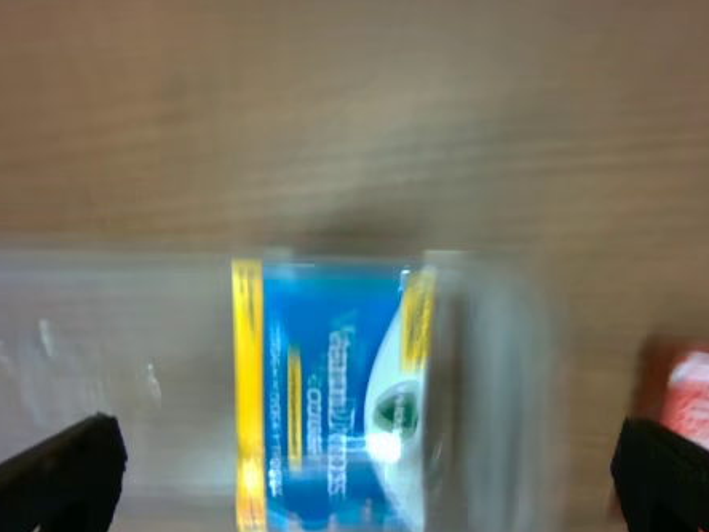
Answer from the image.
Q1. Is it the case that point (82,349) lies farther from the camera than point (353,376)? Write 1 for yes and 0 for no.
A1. 1

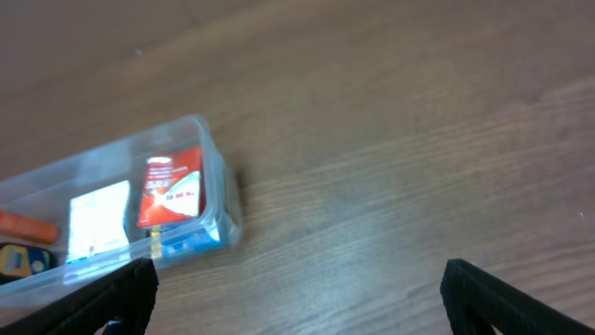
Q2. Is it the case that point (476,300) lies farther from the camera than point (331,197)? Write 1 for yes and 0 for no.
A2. 0

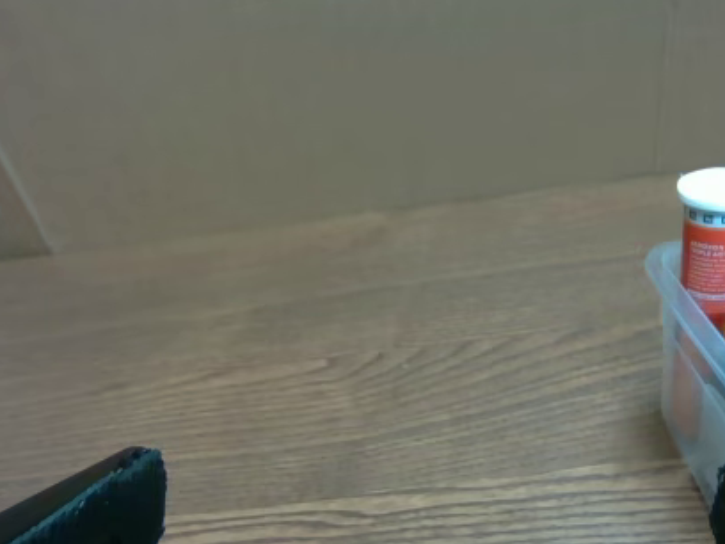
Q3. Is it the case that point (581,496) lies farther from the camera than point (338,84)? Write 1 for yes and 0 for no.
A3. 0

